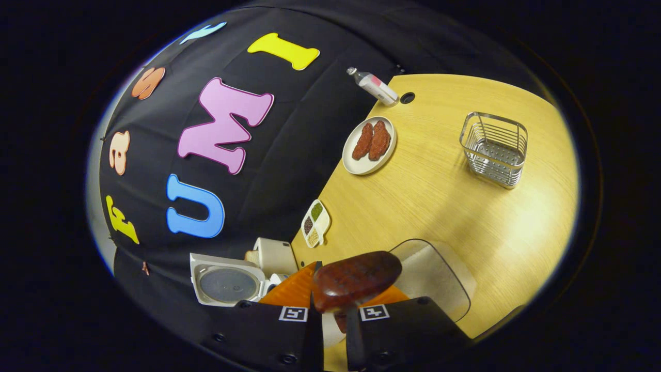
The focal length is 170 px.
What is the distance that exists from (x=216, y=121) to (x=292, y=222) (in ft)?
2.006

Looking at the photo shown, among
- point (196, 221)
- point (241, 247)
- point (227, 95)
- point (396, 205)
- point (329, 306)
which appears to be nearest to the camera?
point (329, 306)

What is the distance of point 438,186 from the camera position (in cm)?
28.4

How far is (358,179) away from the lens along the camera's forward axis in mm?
501

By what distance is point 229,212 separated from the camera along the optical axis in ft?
2.013

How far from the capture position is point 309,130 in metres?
0.615

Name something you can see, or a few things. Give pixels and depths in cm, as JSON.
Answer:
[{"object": "table", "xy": [439, 197], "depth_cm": 27.7}]

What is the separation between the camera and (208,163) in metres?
0.507

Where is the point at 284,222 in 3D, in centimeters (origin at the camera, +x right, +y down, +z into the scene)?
(-22.3, 16.7, 74.8)

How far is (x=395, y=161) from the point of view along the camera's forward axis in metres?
0.401

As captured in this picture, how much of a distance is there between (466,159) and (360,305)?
1.091 ft

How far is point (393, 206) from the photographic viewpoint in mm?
366

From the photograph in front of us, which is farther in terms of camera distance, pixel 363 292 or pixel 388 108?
pixel 388 108

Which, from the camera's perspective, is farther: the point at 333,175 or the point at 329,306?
the point at 333,175

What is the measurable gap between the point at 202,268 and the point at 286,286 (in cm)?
40.4

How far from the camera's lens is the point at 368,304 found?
0.227 ft

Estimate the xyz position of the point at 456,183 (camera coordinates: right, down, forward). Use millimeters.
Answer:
(239, -17, 251)

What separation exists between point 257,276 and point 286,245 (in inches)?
11.35
